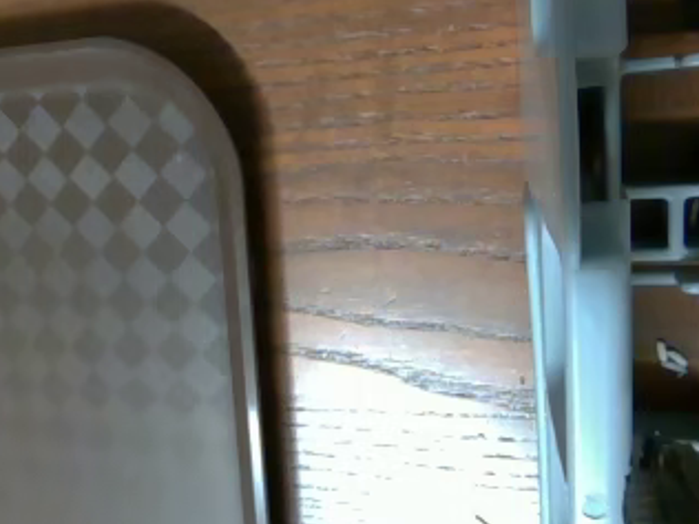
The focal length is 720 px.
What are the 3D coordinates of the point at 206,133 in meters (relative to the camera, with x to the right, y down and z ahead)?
(-0.045, -0.040, 0.221)

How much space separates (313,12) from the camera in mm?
209

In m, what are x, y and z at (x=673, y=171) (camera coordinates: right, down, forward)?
(0.083, -0.024, 0.196)

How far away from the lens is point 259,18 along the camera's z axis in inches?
8.37

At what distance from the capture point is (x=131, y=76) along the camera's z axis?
8.73 inches

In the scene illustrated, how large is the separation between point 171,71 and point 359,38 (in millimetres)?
59

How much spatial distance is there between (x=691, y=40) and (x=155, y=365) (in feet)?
0.615

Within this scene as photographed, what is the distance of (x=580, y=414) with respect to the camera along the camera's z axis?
11.4cm

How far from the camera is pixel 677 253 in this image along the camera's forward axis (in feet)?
0.607

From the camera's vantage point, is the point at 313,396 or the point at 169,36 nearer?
the point at 169,36

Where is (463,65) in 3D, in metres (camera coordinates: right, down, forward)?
(0.031, -0.055, 0.204)

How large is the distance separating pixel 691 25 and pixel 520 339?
9.4cm

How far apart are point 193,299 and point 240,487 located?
7.0cm

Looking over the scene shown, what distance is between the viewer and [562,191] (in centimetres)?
10.9

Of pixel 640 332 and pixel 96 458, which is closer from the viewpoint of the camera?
pixel 640 332

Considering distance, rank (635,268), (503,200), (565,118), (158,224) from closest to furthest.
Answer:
(565,118) → (635,268) → (503,200) → (158,224)

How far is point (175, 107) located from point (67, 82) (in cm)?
4.1

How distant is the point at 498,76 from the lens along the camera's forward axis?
20.2cm

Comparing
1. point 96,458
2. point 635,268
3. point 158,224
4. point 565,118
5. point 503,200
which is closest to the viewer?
point 565,118

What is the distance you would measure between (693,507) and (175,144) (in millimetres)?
182

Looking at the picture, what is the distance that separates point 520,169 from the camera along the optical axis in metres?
0.207

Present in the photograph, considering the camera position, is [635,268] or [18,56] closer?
[635,268]

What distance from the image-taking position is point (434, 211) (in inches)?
8.49
